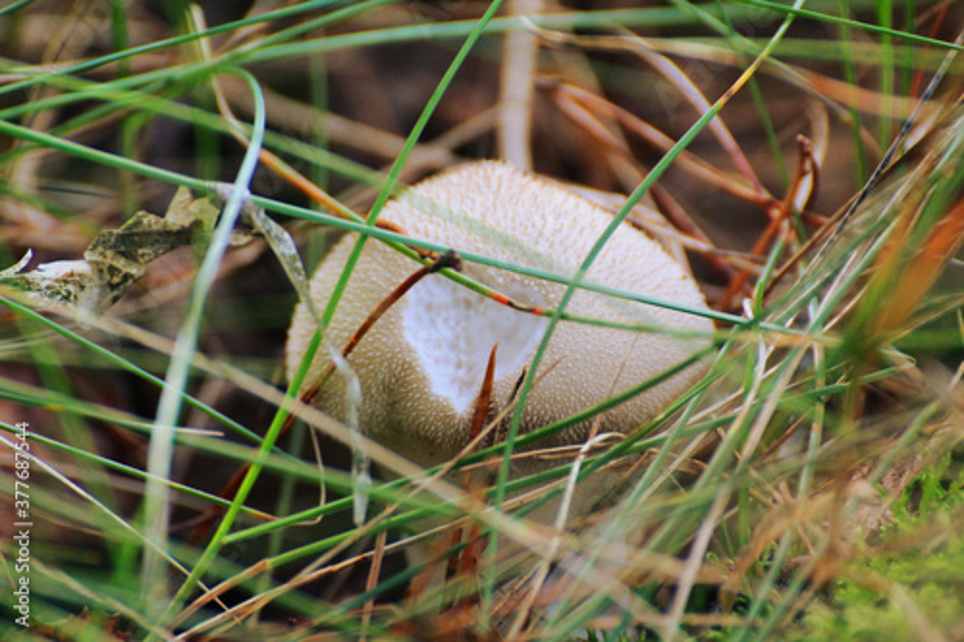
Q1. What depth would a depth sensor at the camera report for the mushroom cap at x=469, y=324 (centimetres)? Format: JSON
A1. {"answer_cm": 11.9}

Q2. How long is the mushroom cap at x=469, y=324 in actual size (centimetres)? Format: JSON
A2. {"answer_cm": 4.7}

